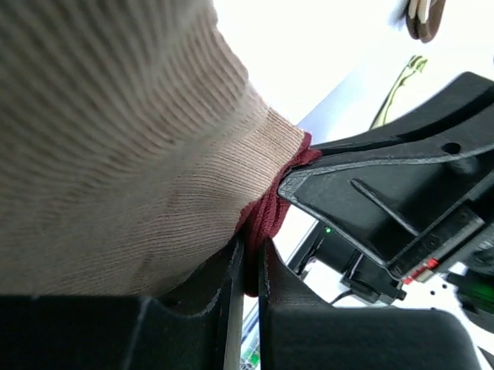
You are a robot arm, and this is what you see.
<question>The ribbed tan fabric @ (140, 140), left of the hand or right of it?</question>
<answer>Left.</answer>
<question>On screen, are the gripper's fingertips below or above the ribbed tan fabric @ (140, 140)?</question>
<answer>Below.</answer>
